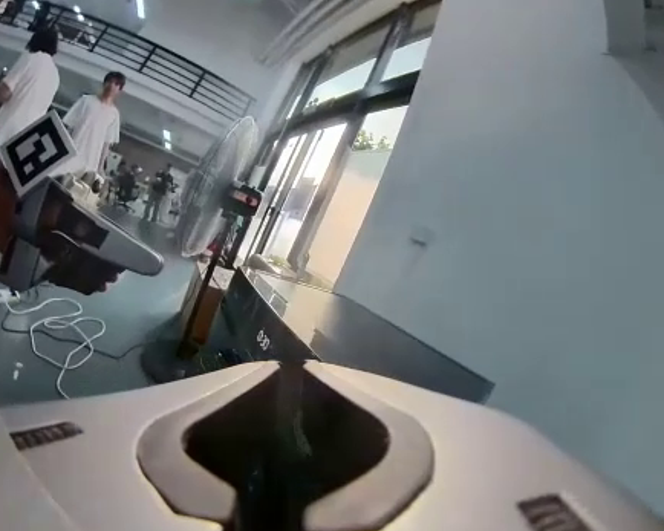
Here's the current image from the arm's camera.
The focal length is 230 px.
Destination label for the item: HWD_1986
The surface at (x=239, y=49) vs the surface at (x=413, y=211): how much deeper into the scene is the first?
2.83 m.
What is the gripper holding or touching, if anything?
The gripper doesn't clearly appear to be holding anything.
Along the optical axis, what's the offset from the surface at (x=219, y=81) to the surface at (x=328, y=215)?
About -1.88 m.
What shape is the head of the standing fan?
The fan's head is round.
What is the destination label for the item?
The destination label is HWD_1986.
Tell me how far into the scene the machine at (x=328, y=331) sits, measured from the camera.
0.42 m or so.
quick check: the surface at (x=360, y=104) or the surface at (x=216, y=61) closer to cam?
The surface at (x=360, y=104) sits closer.
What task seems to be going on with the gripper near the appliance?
Approaching or operating a microwave-like appliance
